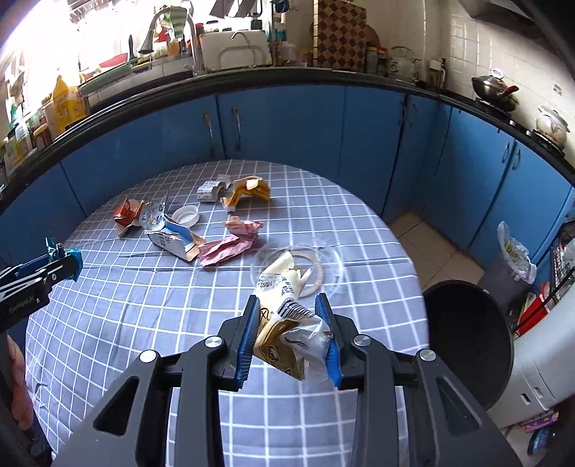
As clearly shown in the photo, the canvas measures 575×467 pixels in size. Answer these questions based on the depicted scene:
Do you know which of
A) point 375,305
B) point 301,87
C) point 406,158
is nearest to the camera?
point 375,305

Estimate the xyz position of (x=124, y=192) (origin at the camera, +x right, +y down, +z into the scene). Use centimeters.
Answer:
(-35.0, -11.2, 37.0)

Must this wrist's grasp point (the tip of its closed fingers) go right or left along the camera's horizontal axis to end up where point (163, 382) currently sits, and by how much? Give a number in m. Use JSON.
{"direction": "left", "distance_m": 0.046}

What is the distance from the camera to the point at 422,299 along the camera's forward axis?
0.630ft

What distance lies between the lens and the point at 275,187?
340 mm

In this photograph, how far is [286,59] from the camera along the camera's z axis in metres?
0.749

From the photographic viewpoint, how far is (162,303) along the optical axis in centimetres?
19.7

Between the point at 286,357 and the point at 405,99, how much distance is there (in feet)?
3.191

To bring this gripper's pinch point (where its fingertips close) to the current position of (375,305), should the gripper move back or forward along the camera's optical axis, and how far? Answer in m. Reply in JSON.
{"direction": "forward", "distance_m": 0.064}

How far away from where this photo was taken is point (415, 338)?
16.4 centimetres

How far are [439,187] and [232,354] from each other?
1348mm

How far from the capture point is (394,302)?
19.3cm

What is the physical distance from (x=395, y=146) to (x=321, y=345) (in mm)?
964

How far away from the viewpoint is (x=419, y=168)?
102.9 centimetres

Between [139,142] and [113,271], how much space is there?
28.6 centimetres

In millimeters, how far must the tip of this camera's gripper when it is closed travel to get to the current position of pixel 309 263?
106

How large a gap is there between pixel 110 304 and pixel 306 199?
298 mm

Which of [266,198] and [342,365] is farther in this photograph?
[266,198]

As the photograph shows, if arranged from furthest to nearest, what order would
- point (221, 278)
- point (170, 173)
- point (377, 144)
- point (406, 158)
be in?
point (406, 158) > point (377, 144) > point (170, 173) > point (221, 278)

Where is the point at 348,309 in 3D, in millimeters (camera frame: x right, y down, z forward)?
(57, 60, 192)

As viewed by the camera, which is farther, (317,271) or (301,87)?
(301,87)

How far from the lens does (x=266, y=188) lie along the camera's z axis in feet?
0.991

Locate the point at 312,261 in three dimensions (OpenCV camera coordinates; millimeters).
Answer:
(27, 18, 233)

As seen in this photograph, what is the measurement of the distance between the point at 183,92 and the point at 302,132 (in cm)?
33.0

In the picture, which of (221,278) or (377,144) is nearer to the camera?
(221,278)

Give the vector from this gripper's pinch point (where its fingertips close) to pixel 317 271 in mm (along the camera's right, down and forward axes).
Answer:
(30, -9, 95)

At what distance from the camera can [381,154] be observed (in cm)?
78.7
